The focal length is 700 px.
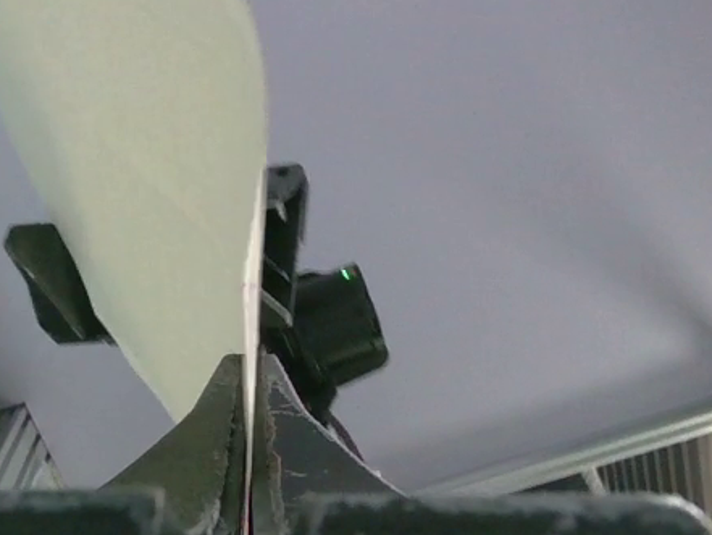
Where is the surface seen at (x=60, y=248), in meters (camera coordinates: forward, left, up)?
(0.325, 0.145, 0.010)

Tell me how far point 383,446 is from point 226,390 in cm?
82.3

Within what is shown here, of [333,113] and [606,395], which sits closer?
[333,113]

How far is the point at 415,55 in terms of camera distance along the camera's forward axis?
75.1 centimetres

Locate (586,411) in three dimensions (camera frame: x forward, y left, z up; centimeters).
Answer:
(94.8, -29.5, -18.8)

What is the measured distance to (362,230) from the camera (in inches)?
31.63

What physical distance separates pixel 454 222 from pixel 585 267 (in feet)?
0.579

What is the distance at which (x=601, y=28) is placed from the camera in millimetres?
782

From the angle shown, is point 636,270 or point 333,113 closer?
point 333,113

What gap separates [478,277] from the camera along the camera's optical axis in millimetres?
852

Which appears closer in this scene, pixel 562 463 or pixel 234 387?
pixel 234 387

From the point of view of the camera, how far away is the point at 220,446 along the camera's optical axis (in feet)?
0.299

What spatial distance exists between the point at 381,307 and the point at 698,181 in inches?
15.49

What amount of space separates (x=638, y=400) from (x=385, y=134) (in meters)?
0.497

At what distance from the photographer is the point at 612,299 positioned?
2.945ft

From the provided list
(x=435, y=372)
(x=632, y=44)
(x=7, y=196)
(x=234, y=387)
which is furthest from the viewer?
(x=435, y=372)

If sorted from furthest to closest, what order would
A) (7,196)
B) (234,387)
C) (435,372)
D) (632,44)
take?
1. (435,372)
2. (632,44)
3. (7,196)
4. (234,387)

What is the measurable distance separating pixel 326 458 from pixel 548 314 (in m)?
0.832

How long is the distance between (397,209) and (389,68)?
0.506 feet

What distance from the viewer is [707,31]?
809 mm

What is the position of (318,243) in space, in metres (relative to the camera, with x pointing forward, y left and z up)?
(0.798, 0.045, 0.027)

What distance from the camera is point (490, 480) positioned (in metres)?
0.940

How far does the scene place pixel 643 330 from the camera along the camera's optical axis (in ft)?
3.023
